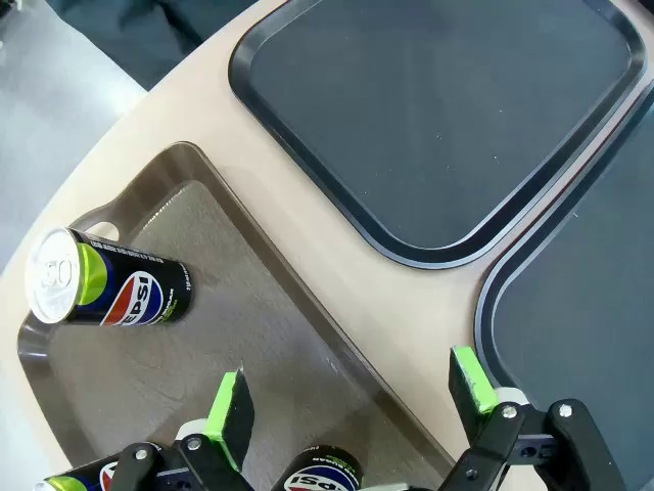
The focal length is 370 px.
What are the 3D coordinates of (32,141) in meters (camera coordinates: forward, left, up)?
(1.181, 1.342, 0.547)

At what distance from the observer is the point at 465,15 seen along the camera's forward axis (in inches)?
10.05

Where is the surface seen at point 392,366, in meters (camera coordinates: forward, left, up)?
(0.238, -0.039, -0.068)

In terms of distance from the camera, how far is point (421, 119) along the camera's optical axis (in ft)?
0.82

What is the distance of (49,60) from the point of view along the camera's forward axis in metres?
1.24

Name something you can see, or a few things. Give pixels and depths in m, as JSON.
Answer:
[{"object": "brown tray", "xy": [257, 339], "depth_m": 0.250}]

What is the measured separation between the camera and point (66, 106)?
1.16 meters

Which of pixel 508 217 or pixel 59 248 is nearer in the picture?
pixel 59 248

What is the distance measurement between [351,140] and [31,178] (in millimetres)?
1593

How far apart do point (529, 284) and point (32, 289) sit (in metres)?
0.31

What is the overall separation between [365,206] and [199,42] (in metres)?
0.32

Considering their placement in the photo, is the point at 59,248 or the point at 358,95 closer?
the point at 59,248

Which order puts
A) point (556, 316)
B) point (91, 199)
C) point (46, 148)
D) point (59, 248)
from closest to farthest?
point (59, 248), point (556, 316), point (91, 199), point (46, 148)

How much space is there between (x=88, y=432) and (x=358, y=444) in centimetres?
25.1

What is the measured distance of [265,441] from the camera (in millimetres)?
242

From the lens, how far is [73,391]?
273 millimetres

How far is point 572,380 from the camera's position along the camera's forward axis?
216 mm

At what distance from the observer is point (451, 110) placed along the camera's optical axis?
0.815 feet
